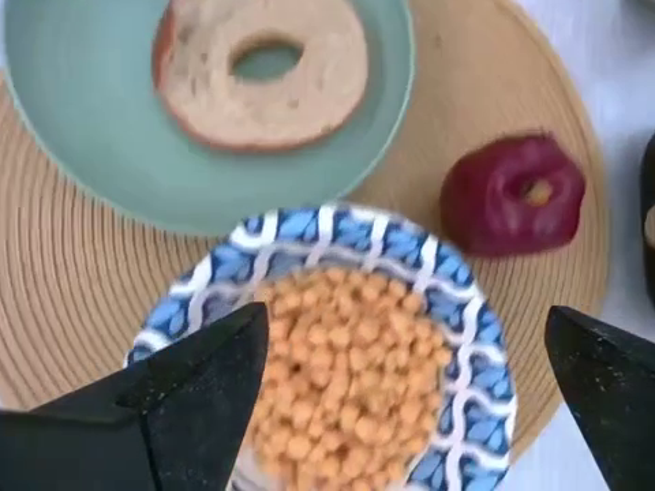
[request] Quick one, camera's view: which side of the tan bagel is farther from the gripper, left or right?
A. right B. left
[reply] B. left
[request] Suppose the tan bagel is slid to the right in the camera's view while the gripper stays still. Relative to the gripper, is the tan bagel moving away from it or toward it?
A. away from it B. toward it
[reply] B. toward it
